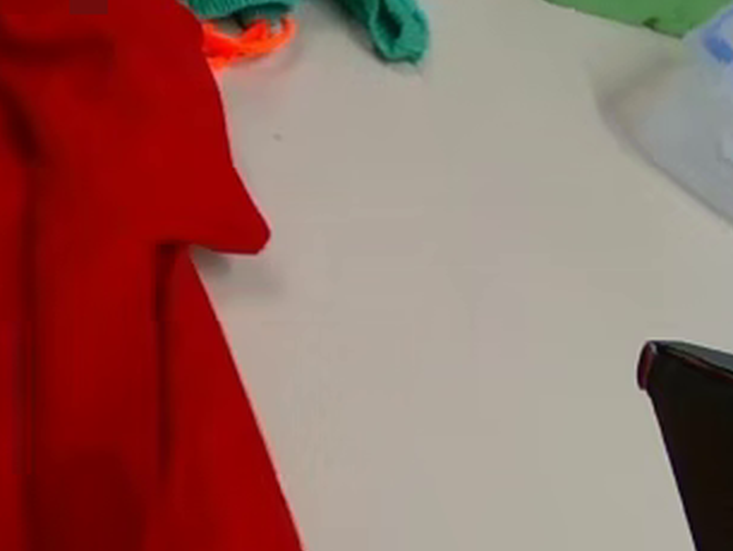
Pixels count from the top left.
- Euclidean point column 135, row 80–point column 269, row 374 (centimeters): 10.3
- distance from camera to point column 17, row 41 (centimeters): 28.7
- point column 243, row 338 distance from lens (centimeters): 28.3
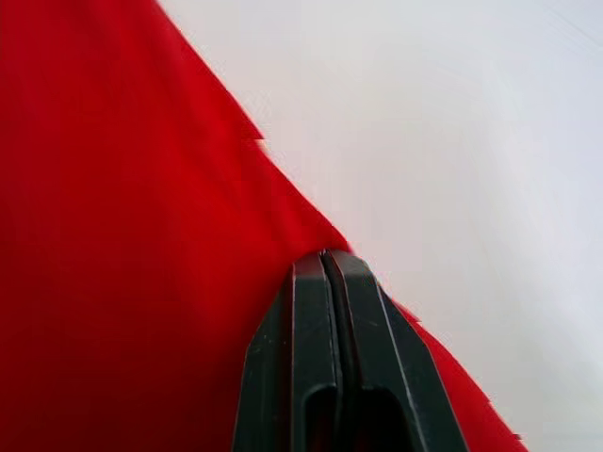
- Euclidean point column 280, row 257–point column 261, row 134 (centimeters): 3.9
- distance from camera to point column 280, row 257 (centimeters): 9.3
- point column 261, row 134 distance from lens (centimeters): 10.9
